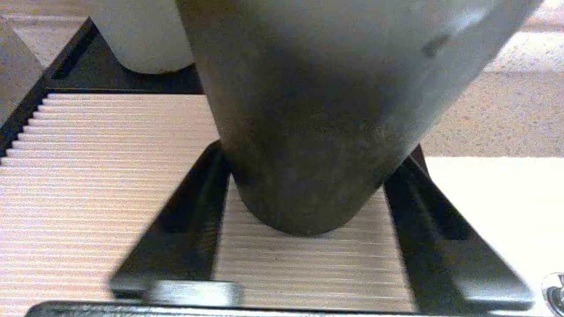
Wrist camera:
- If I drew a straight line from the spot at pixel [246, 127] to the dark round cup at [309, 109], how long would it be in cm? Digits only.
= 2.5
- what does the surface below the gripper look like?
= pale, with fine ridged lines
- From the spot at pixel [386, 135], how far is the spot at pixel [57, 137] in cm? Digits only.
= 16.9
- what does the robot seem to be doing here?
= gripping or moving a dark, rounded container
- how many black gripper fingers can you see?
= there are two black gripper fingers.
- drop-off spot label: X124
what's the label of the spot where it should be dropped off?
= X124
